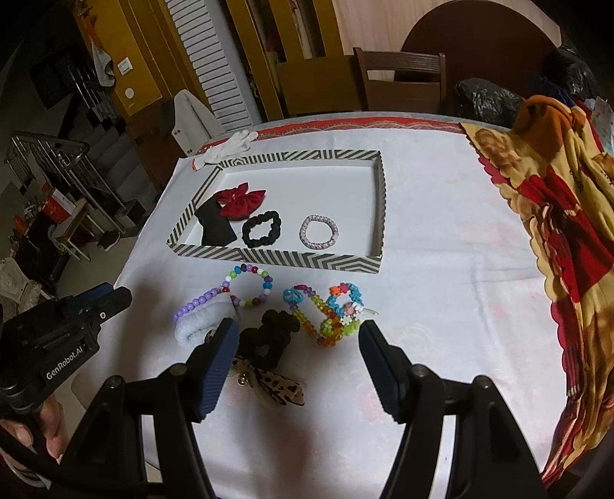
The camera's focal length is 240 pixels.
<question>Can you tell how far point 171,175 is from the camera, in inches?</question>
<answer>41.8 in or so.</answer>
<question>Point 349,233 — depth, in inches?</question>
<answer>12.3 in or so.</answer>
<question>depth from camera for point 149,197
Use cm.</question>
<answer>I'd estimate 204.0 cm.</answer>
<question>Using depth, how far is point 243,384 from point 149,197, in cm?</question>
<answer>Estimated: 247.3 cm.</answer>
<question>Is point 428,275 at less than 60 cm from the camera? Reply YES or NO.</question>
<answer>YES.</answer>
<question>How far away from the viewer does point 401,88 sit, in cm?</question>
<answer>It's 67.4 cm away.</answer>
